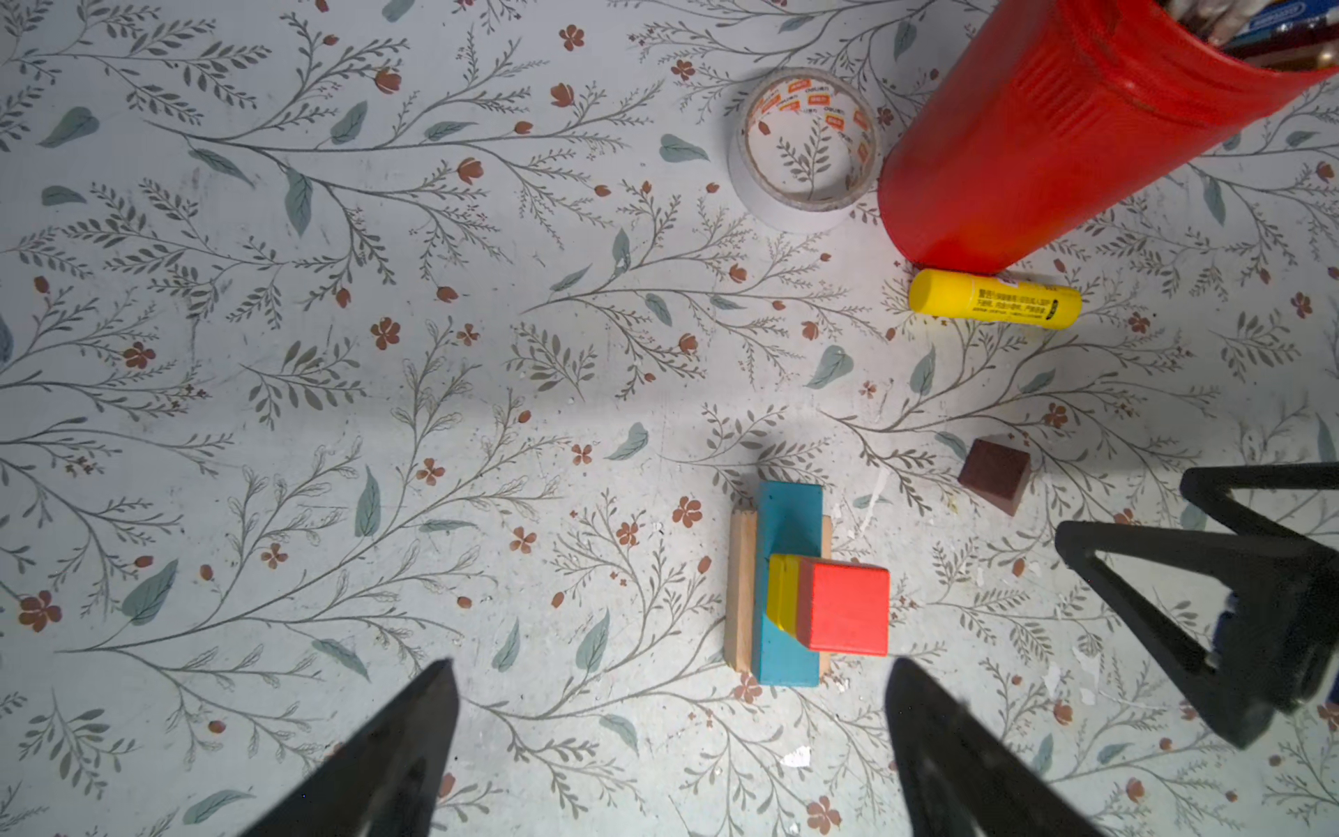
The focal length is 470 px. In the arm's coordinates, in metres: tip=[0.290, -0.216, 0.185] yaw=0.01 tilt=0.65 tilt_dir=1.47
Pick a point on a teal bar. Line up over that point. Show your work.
Teal bar: at (789, 522)
Spot straight below the gripper: (638, 574)
Error right in the image ≈ 0.073 m
Error up in the image ≈ 0.028 m
Image right, in the arm's axes = (cos(yaw), sin(yaw)) = (cos(0.01), sin(0.01)) = (1.000, 0.010)
Image up, in the arm's axes = (-sin(yaw), cos(yaw)) = (-0.010, 1.000)
Move = error right · image right + error up · image up = 0.073 · (1.000, 0.010) + 0.028 · (-0.010, 1.000) = (0.073, 0.029) m
Target = tip + move = (0.290, -0.216) + (0.073, 0.029) = (0.363, -0.187) m
Length of the move = √(0.073² + 0.029²) = 0.079 m
Lined up already (within 0.02 m)? 0.079 ≥ 0.02, so no
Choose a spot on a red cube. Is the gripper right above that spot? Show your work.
Red cube: at (844, 607)
Spot straight below the gripper: (638, 574)
Error right in the image ≈ 0.074 m
Error up in the image ≈ 0.000 m
Image right, in the arm's axes = (cos(yaw), sin(yaw)) = (cos(0.01), sin(0.01)) = (1.000, 0.010)
Image up, in the arm's axes = (-sin(yaw), cos(yaw)) = (-0.010, 1.000)
Move = error right · image right + error up · image up = 0.074 · (1.000, 0.010) + 0.000 · (-0.010, 1.000) = (0.074, 0.001) m
Target = tip + move = (0.290, -0.216) + (0.074, 0.001) = (0.364, -0.215) m
Length of the move = √(0.074² + 0.001²) = 0.074 m
Lined up (within 0.02 m)? 0.074 ≥ 0.02, so no
